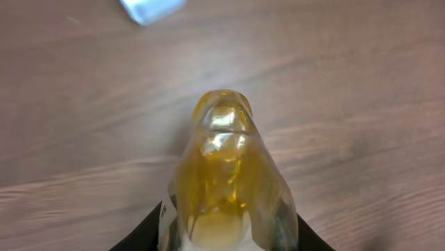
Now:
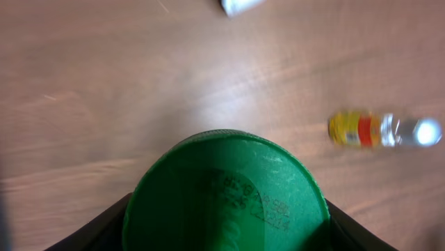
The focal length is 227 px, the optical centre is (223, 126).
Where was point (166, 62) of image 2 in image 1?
[77, 78]
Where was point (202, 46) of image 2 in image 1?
[116, 60]
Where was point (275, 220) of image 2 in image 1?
moved
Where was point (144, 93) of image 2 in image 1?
[53, 112]
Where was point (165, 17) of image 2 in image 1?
[73, 29]
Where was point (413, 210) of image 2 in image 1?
[350, 225]
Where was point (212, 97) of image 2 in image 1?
[128, 113]
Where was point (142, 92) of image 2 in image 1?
[51, 111]
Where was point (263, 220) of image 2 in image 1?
moved
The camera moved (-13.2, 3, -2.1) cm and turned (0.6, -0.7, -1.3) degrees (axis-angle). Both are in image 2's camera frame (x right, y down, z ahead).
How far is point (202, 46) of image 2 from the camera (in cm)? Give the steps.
Match in image 1: (116, 60)
Lens distortion: small
Without the rotation = (116, 60) rotated by (-0.6, 0.7, 1.3) degrees = (121, 61)
Parallax in x = 121 - 202 = -81 px
Pixels from centre = 121 - 223 = -102 px
Depth = (focal length * move right - pixels from centre * move ahead) / parallax = (227 * (-13.2) - (-102) * (-2.1)) / (-81) = (-2996.4 - 214.2) / (-81) = -3210.6 / (-81) = 39.6 cm
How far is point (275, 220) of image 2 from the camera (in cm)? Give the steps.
Match in image 1: it moved, so can't triangulate
Depth: about 7.0 cm
